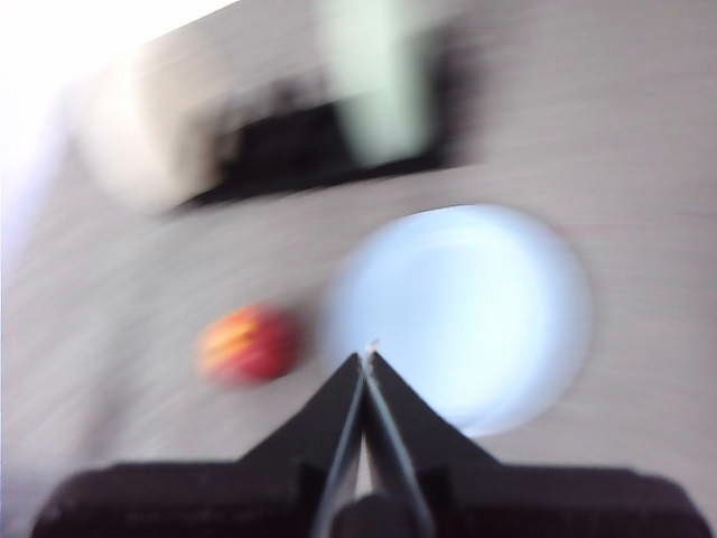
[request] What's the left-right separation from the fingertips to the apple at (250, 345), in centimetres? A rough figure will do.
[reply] Approximately 10cm to the left.
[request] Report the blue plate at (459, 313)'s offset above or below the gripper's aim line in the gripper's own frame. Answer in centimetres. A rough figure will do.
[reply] Move 12cm down.
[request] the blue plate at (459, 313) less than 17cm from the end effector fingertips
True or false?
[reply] false
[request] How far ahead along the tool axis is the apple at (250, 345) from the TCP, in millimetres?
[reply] Still 279mm.
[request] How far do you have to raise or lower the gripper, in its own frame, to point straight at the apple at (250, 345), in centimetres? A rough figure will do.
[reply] It's 16cm down in the gripper's frame.
